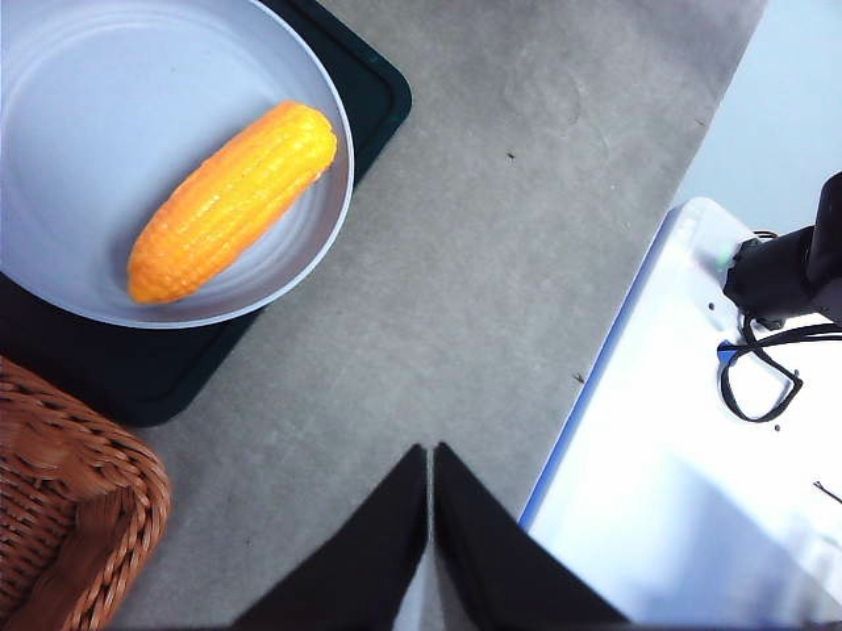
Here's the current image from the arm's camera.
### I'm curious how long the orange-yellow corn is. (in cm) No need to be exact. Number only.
14

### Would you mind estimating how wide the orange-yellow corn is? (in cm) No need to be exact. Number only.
5

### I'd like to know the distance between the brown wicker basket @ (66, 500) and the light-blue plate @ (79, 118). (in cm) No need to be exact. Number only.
20

